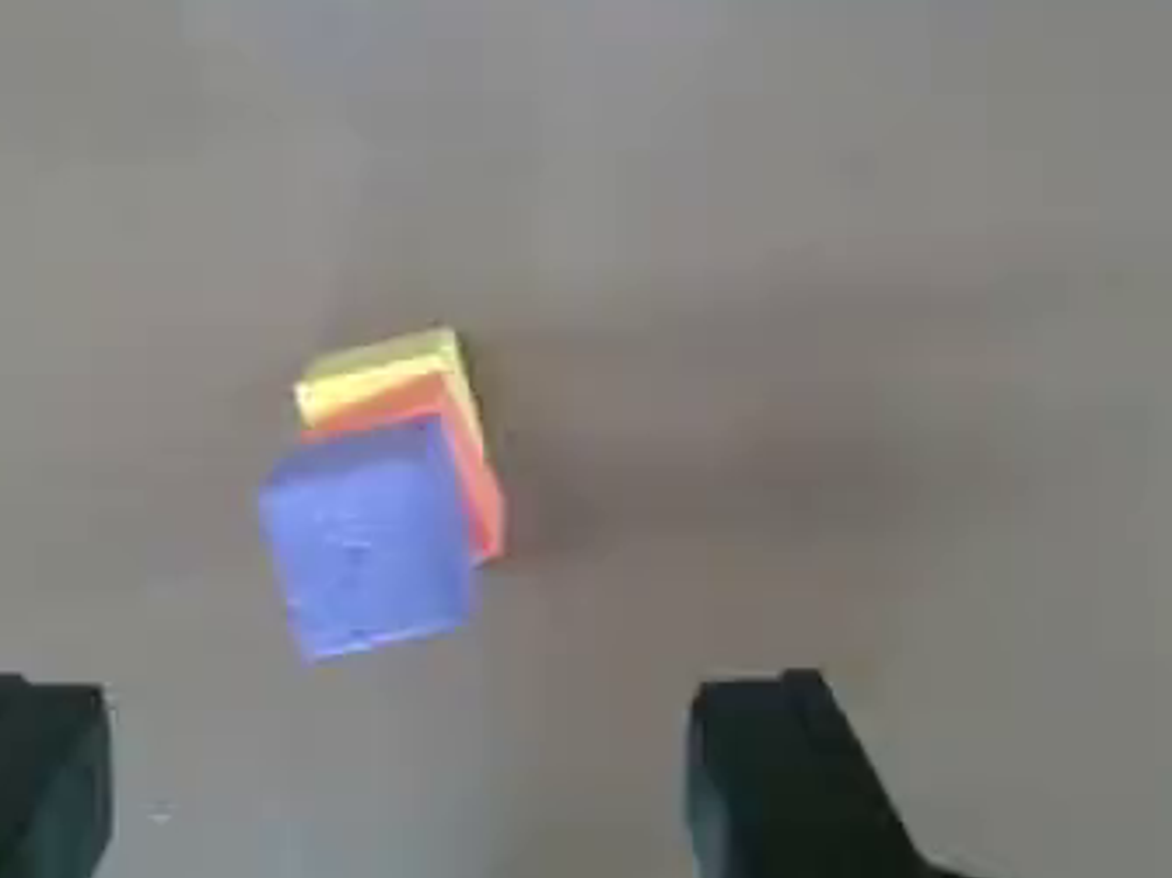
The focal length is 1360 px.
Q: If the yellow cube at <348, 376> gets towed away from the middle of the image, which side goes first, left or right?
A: left
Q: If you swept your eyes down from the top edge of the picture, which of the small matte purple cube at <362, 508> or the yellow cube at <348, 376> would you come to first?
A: the yellow cube
